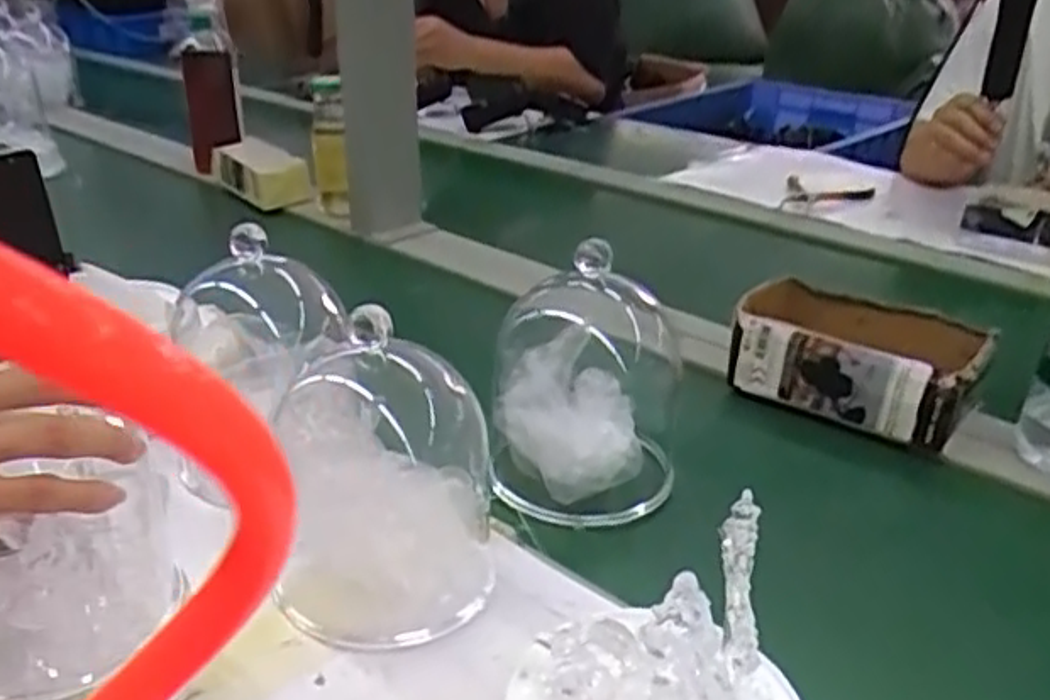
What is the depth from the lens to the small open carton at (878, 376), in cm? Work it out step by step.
Edges: (733, 323), (976, 401)
Real size parallel to the image plane ≈ 20.4 cm
Size in pixels = √((976 - 733)² + (401 - 323)²) = 255 px
Focal length ≈ 950 px
Distance = focal length × real size / size in pixels = 950 × 20.4 / 255 = 76.0 cm
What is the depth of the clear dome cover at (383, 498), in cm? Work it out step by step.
Edges: (376, 304), (381, 649)
Real size parallel to the image plane ≈ 19.6 cm
Size in pixels = √((381 - 376)² + (649 - 304)²) = 345 px
Distance = focal length × real size / size in pixels = 950 × 19.6 / 345 = 54.0 cm
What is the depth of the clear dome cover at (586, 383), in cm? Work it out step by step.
Edges: (595, 237), (577, 529)
Real size parallel to the image plane ≈ 20.0 cm
Size in pixels = √((595 - 577)² + (529 - 237)²) = 293 px
Distance = focal length × real size / size in pixels = 950 × 20.0 / 293 = 64.8 cm
